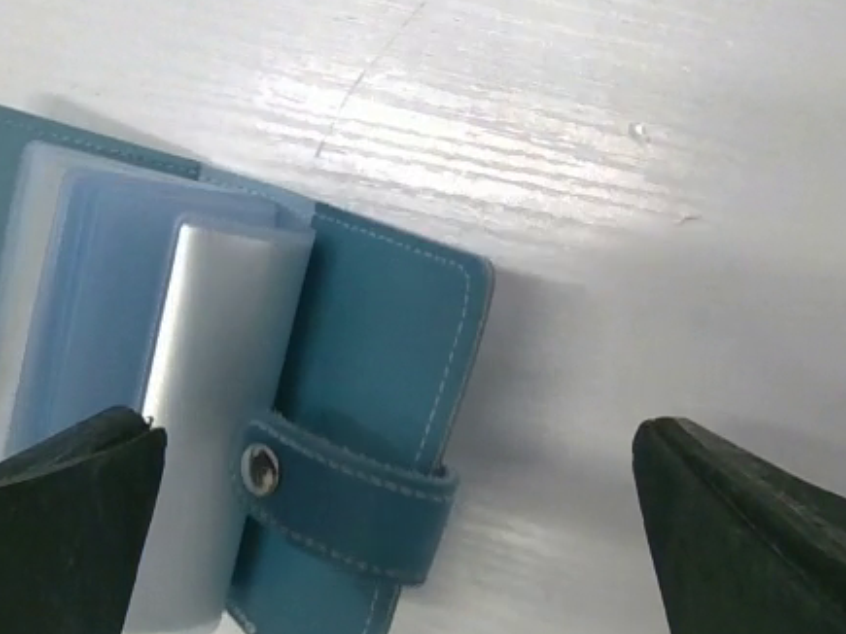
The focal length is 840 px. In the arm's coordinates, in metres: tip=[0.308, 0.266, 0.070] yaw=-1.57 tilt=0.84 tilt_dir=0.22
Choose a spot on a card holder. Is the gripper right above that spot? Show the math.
Card holder: at (319, 463)
Going straight down, the gripper lands at: (436, 406)
Offset right in the image ≈ -0.020 m
Offset up in the image ≈ -0.010 m
Image right, in the arm's axes = (cos(yaw), sin(yaw)) = (cos(-1.57), sin(-1.57)) = (0.001, -1.000)
Image up, in the arm's axes = (-sin(yaw), cos(yaw)) = (1.000, 0.001)
Move = offset right × image right + offset up × image up = -0.020 × (0.001, -1.000) + (-0.010) × (1.000, 0.001) = (-0.010, 0.020) m
New position = tip + move = (0.308, 0.266) + (-0.010, 0.020) = (0.298, 0.286) m
Distance to move = √((-0.010)² + 0.020²) = 0.022 m
Lined up (within 0.02 m)? 0.022 ≥ 0.02, so no
